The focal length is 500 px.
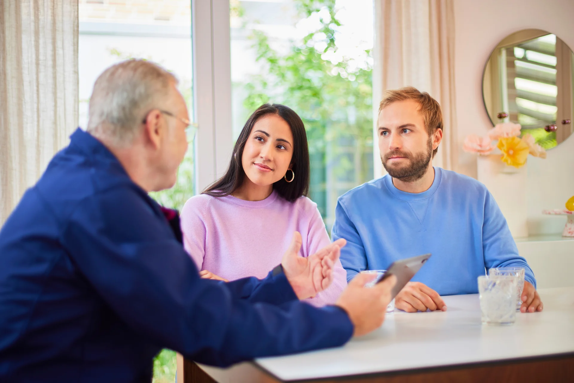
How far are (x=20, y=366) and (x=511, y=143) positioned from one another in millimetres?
2665

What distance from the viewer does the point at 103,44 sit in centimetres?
271

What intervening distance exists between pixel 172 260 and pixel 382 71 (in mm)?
2393

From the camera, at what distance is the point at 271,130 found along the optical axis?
2033mm

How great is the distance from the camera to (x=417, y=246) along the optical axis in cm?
203

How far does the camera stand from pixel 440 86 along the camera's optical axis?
3064 millimetres

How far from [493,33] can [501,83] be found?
34 cm

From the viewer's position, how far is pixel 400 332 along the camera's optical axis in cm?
116

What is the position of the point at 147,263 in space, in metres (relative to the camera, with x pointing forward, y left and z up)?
(0.84, 0.23, -0.12)

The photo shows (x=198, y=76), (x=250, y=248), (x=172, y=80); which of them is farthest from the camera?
(x=198, y=76)

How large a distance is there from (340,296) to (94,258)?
493 millimetres

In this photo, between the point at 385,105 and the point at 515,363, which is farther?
the point at 385,105

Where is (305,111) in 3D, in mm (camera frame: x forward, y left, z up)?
(3193, -119, 507)

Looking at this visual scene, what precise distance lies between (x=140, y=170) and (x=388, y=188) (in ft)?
4.38

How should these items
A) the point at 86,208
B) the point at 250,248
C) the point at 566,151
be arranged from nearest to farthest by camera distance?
1. the point at 86,208
2. the point at 250,248
3. the point at 566,151

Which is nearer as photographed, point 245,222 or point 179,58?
point 245,222

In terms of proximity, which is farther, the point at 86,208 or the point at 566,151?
the point at 566,151

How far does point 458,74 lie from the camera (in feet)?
10.6

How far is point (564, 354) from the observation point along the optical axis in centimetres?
98

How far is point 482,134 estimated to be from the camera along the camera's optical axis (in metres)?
3.24

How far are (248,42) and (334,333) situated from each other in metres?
2.38

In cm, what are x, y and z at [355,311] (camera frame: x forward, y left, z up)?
(101, -14, -24)

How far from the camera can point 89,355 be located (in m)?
0.92
